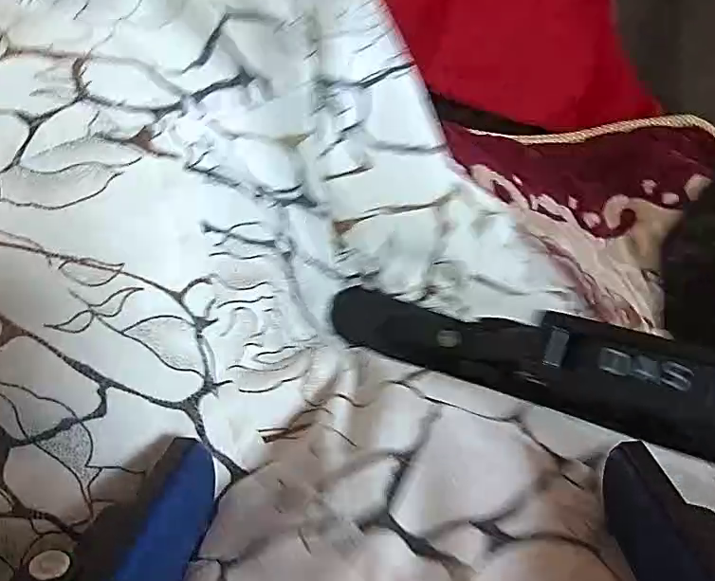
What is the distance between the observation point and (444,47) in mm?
463

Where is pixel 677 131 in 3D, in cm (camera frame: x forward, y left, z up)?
(54.4, -34.2, 17.4)

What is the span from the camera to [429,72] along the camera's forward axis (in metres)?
0.464

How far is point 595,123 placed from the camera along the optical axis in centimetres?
58.5

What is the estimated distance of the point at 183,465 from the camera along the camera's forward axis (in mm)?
102

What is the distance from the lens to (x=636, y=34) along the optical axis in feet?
2.386

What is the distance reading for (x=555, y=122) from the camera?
22.98 inches

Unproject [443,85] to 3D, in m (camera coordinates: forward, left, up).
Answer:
(0.478, -0.072, 0.177)

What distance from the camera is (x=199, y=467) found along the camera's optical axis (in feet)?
0.345

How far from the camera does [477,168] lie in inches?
16.70

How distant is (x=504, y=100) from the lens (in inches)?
20.76
